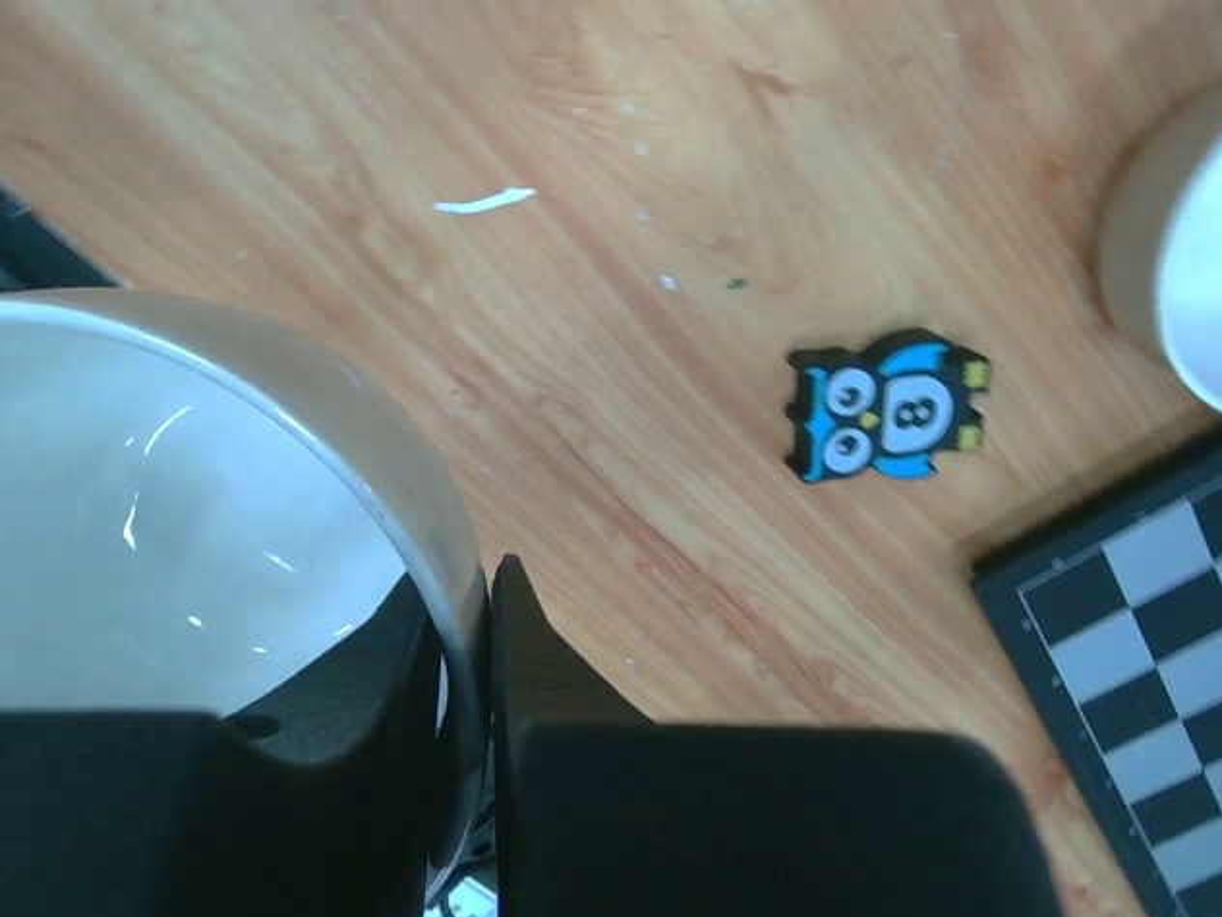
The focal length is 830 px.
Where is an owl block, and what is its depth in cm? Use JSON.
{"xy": [876, 411], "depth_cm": 30.3}
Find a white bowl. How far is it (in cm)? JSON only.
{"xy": [1213, 246], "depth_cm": 29.4}
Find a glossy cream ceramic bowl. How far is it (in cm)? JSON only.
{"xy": [153, 494], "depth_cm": 16.0}
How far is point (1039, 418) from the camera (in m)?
0.33
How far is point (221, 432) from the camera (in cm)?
15.5
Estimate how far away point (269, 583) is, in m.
0.17
